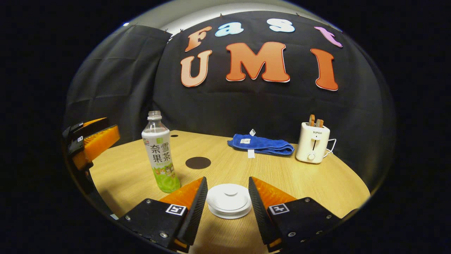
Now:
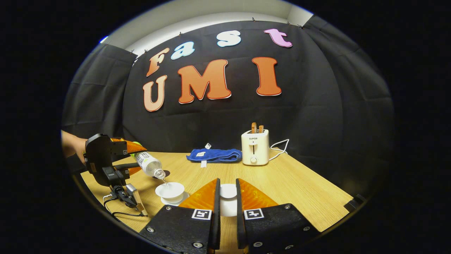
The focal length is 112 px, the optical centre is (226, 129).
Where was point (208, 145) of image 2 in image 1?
[252, 131]
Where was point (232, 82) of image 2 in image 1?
[290, 67]
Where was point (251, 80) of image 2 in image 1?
[310, 70]
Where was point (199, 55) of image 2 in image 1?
[250, 35]
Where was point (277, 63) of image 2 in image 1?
[334, 59]
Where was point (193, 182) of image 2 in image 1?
[245, 178]
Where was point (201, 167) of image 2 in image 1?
[249, 157]
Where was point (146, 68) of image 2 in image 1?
[185, 44]
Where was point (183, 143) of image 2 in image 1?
[223, 125]
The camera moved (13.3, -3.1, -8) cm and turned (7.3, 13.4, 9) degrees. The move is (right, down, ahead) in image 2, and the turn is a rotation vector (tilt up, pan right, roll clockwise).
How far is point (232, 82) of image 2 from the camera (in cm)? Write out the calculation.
In image 1: (290, 67)
Lens distortion: too large to triangulate
Depth by eye: about 61.6 cm
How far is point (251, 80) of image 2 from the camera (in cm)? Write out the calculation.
In image 1: (310, 70)
Lens distortion: too large to triangulate
Depth by eye: about 59.0 cm
